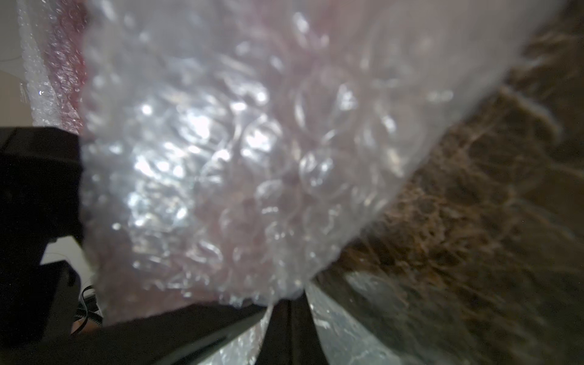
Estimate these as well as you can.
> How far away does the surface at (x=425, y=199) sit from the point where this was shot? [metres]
About 0.071 metres from the camera.
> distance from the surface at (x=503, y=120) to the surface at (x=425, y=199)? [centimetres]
approx 2.9 centimetres
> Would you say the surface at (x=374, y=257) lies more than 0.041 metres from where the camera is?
Yes
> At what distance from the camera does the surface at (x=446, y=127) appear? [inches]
I'd say 2.6 inches.
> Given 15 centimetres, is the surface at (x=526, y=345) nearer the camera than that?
Yes
